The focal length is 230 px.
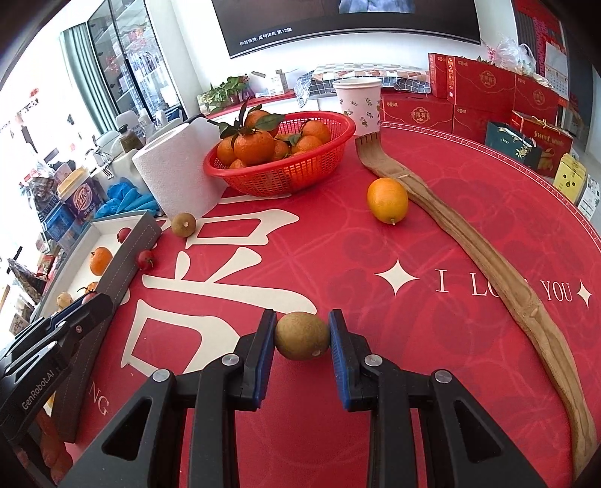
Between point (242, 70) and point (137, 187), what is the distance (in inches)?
70.03

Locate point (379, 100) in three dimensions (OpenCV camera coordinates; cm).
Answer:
(10.9, -22.3, 26.1)

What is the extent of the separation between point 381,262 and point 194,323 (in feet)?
0.467

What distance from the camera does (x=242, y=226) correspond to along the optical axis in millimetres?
215

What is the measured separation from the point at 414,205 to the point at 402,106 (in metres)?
1.153

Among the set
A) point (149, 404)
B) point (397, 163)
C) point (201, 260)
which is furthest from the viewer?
point (397, 163)

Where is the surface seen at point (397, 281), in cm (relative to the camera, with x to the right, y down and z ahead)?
(6.2, 1.6, 14.2)

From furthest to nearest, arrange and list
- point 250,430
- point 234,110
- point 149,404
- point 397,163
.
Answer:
point 234,110 > point 397,163 > point 250,430 > point 149,404

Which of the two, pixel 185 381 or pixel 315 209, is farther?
pixel 315 209

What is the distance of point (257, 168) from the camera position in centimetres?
17.7

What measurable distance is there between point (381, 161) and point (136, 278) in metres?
0.297

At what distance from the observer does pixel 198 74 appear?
4.638 ft

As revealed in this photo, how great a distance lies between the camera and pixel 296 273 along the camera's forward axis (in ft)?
0.539

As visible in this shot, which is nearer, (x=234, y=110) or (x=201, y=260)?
(x=201, y=260)

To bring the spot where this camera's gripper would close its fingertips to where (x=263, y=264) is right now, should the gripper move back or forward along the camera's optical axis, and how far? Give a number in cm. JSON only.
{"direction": "forward", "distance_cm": 4.8}

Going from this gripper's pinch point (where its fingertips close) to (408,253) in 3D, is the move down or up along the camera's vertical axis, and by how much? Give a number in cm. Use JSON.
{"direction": "up", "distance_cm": 3.9}

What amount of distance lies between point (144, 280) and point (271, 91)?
1.700 meters

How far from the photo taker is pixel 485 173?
19.7 centimetres

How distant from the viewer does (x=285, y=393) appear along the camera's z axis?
4.41 inches

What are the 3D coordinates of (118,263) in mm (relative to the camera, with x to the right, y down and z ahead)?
(-188, 6, 182)

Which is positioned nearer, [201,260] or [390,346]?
[390,346]

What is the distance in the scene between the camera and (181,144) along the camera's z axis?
0.189 m

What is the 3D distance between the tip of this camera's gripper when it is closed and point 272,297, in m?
0.035

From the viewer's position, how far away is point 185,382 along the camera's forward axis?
0.218 ft

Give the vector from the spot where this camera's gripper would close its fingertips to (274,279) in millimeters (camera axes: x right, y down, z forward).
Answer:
(-22, -20, 36)

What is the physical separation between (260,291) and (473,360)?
0.482ft

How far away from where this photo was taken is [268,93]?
4.730ft
